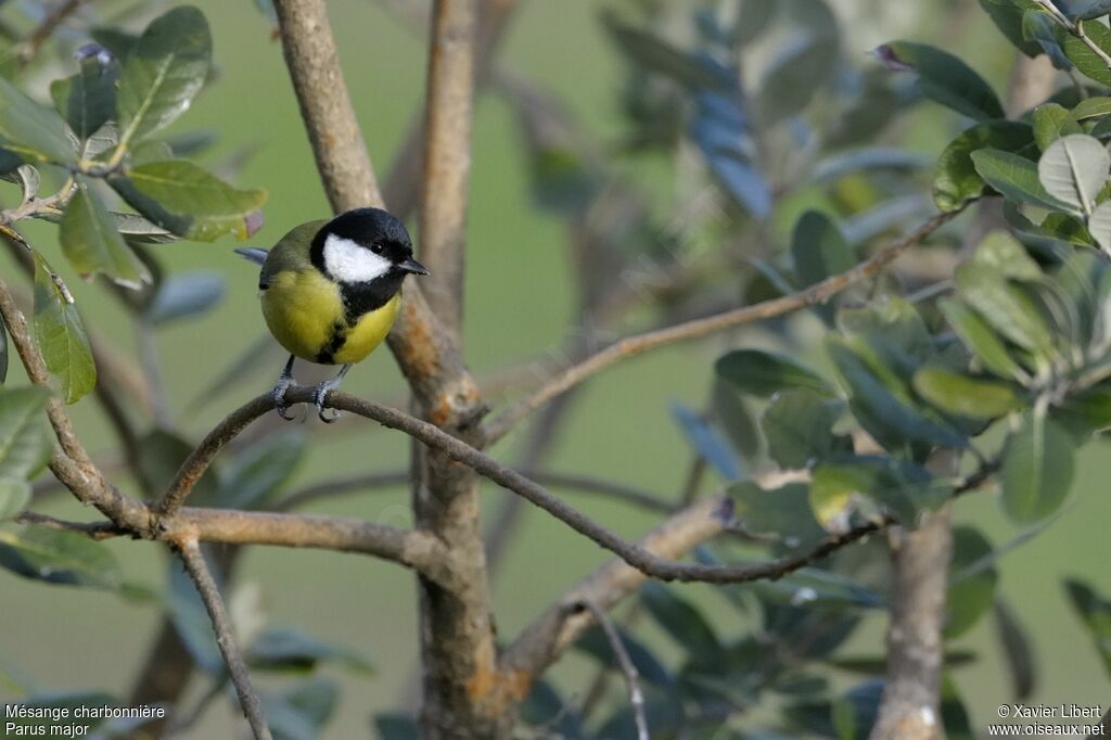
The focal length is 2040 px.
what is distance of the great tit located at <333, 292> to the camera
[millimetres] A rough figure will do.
About 996 mm.
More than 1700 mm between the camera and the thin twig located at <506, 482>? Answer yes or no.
No.
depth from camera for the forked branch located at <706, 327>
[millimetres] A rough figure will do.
About 907 mm.
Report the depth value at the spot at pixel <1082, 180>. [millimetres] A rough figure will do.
About 708 mm.
